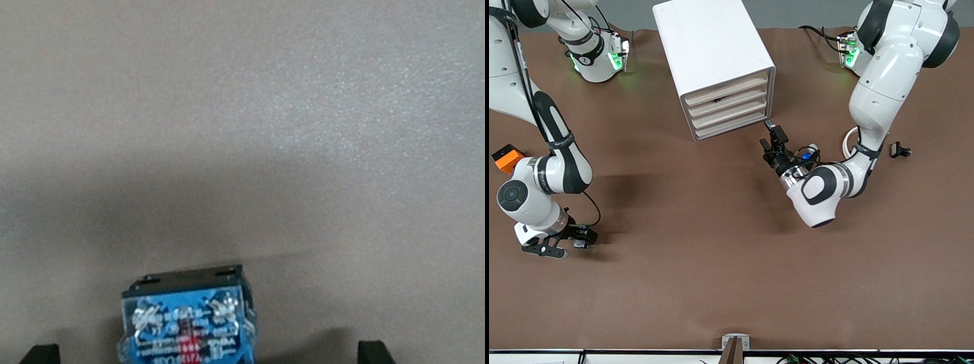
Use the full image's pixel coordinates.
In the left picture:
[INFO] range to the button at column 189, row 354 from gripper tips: 0.031 meters.
